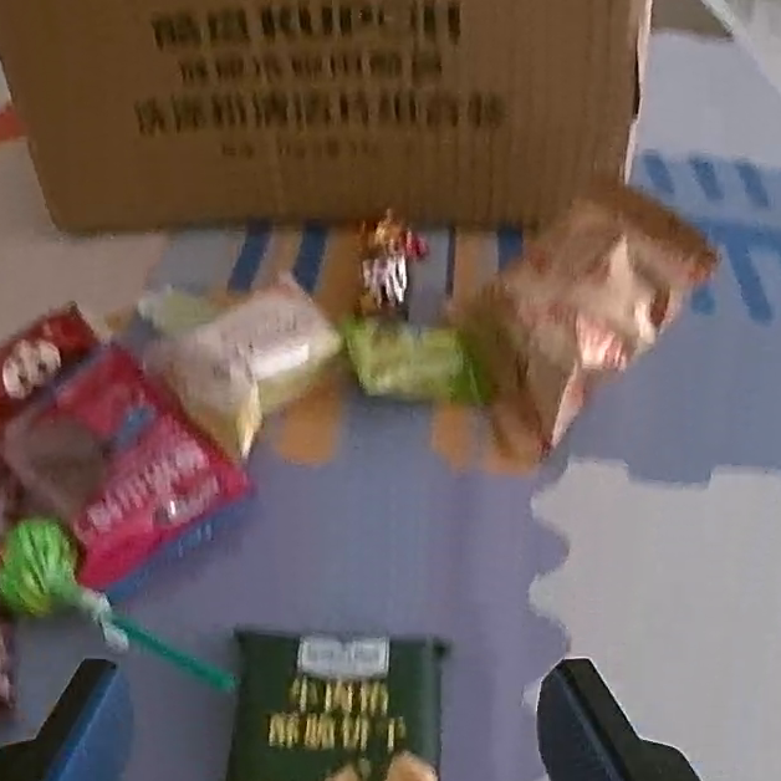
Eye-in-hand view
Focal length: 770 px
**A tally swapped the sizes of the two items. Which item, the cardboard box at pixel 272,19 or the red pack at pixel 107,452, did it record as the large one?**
The red pack.

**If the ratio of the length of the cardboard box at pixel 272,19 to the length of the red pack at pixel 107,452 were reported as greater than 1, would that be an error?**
No.

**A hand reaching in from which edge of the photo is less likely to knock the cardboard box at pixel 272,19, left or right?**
Right.

